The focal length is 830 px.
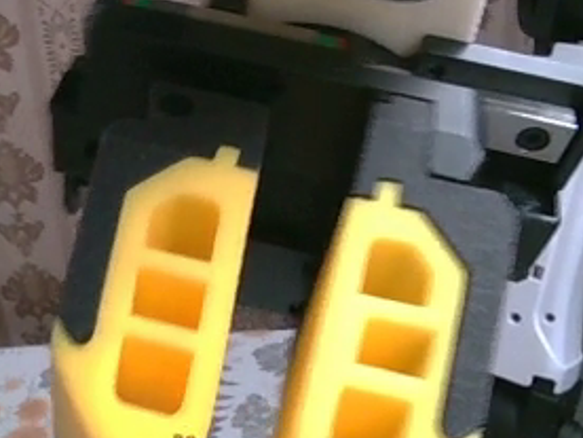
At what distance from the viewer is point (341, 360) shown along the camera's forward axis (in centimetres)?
12.4

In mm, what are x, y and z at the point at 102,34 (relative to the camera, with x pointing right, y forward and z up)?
(-33, 142, 32)

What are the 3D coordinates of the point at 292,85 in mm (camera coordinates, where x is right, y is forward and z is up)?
(0, 145, 23)

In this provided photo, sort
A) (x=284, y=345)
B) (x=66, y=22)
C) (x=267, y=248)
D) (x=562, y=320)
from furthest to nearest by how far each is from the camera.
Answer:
(x=284, y=345) > (x=66, y=22) > (x=562, y=320) > (x=267, y=248)

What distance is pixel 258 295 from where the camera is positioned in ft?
0.599

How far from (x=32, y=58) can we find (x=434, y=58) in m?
0.627

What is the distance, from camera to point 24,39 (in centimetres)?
70.4

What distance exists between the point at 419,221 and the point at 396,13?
0.043 meters

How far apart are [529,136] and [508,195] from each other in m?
0.015

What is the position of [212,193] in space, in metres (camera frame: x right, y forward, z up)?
(-0.013, 0.130, 0.004)

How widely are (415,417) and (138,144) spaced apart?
2.33 inches

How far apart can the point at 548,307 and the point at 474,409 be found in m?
0.389

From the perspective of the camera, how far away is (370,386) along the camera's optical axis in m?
0.122

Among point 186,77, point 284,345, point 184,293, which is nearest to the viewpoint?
point 184,293

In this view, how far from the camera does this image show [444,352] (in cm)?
12.6

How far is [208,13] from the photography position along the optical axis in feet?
0.487

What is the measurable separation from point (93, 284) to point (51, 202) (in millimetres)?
694

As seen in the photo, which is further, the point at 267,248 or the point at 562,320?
the point at 562,320

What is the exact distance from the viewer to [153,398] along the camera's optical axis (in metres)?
0.125

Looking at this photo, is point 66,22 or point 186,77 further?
point 66,22

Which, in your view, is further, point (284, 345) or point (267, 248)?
point (284, 345)

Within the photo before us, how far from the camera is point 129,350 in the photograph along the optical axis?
0.121 meters

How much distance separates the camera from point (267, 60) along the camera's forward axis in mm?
143
